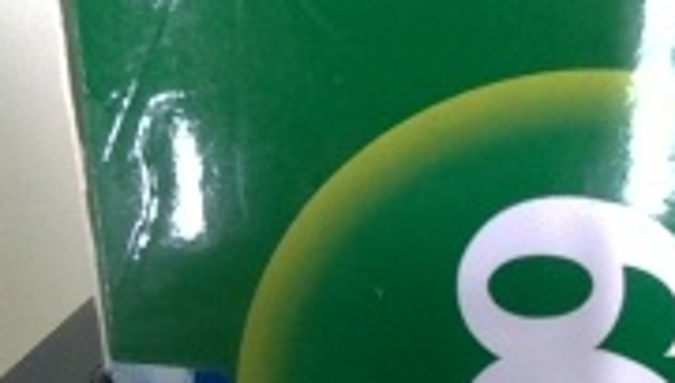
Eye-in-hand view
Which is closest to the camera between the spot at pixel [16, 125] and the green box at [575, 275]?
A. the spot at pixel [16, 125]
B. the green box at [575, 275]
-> B
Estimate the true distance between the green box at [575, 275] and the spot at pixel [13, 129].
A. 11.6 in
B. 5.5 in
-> B
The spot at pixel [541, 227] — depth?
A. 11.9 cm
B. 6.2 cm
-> B
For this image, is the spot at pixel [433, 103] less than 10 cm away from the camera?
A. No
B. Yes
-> B
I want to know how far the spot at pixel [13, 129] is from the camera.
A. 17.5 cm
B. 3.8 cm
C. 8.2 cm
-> A
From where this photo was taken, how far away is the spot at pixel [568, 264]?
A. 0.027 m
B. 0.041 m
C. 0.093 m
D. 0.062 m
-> D
